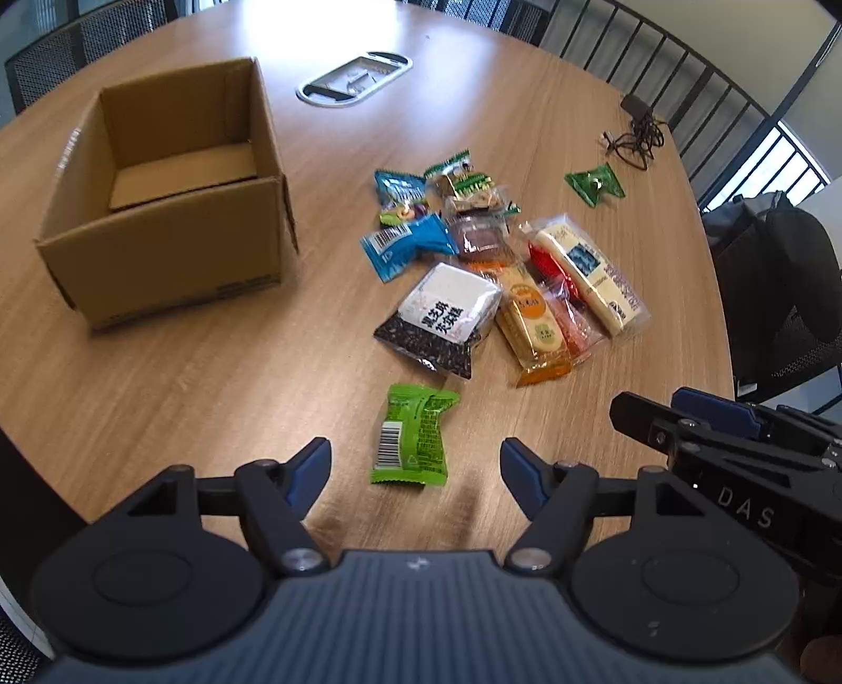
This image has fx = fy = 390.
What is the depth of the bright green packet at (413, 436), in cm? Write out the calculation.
Actual span ≈ 3.6 cm
Edges: (379, 431), (442, 441)
Apparent span = √((442 - 379)² + (441 - 431)²) = 64 px
Distance from the camera = focal length × actual span / apparent span = 390 × 3.6 / 64 = 21.9 cm
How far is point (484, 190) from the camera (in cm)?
32.1
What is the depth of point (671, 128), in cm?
127.1
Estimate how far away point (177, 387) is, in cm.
21.4
